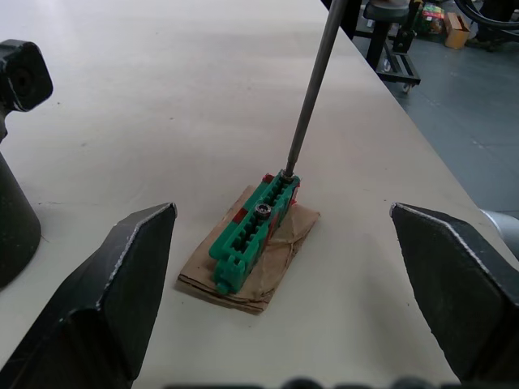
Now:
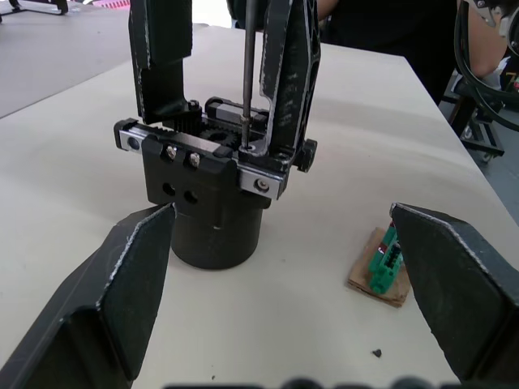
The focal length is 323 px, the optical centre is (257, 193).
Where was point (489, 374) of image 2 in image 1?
on the gripper
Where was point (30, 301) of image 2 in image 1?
out of view
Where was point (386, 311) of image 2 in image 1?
[239, 321]
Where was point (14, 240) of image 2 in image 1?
out of view
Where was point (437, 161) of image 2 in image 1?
[333, 83]
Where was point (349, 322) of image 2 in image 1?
[170, 359]
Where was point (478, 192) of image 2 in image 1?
[381, 113]
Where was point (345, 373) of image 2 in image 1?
out of view
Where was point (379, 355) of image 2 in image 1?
out of view
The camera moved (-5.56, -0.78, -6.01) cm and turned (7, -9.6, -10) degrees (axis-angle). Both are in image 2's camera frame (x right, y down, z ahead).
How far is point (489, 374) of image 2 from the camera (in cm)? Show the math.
Match in image 1: it moves with the camera, so can't triangulate
Depth by eye ≈ 6.1 cm
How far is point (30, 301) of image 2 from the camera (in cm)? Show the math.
Match in image 1: out of view, so can't triangulate
Depth by eye ≈ 13.3 cm
